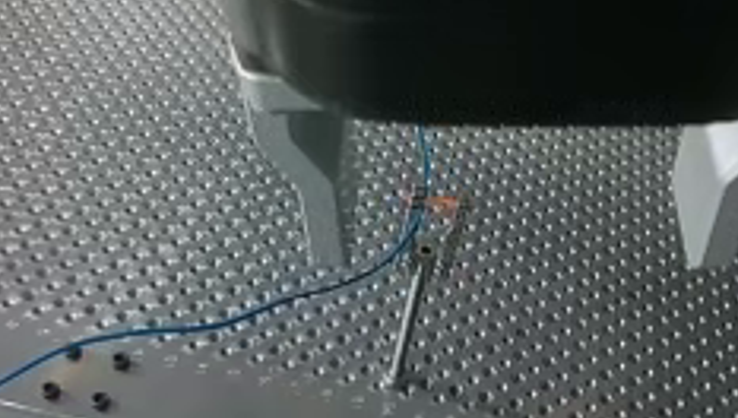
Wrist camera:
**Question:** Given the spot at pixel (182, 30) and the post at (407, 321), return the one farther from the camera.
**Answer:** spot at pixel (182, 30)

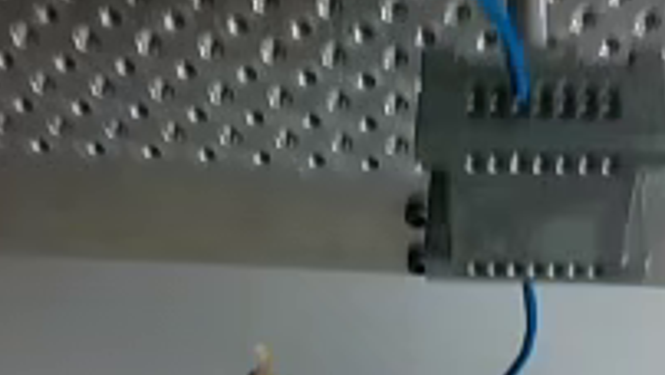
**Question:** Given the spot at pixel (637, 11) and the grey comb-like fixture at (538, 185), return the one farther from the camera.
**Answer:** spot at pixel (637, 11)

